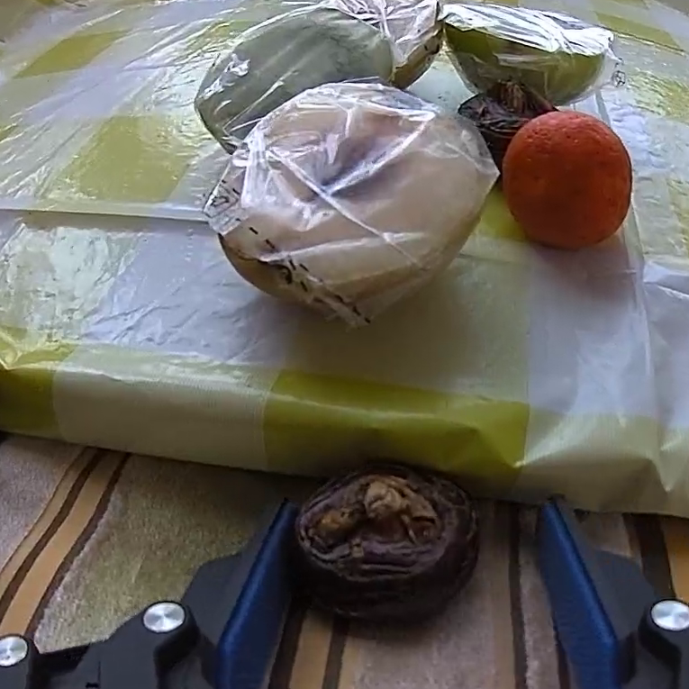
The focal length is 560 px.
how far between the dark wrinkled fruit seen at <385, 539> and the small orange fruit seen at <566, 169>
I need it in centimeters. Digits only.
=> 10.0
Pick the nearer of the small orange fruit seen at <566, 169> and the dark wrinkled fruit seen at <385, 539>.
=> dark wrinkled fruit
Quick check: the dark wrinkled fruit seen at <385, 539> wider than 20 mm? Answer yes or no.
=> Yes.
